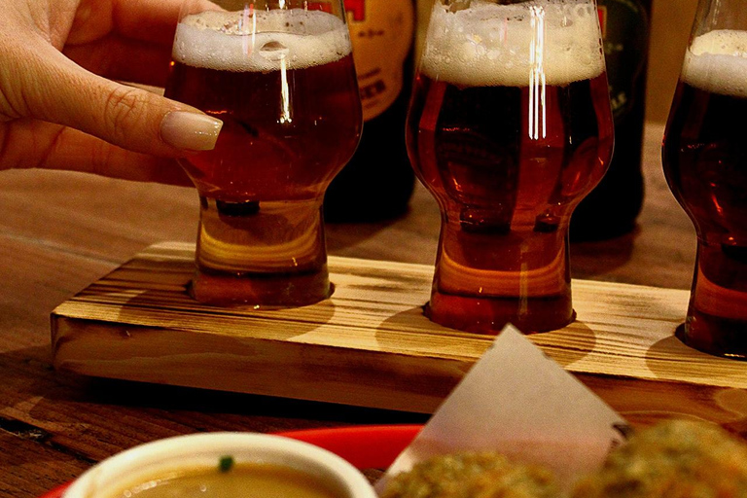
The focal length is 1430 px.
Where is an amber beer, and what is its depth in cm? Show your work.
Pixel: (266, 149)
Edge pixels: (263, 303), (268, 12)
Size in the image = sqrt((268 - 263)**2 + (303 - 12)**2) = 291 px
Physical size ~ 11.5 cm
Depth = focal length * physical size / size in the image = 1430 * 11.5 / 291 = 56.5 cm
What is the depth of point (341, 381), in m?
0.531
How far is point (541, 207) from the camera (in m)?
0.542
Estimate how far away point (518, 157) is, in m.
0.529
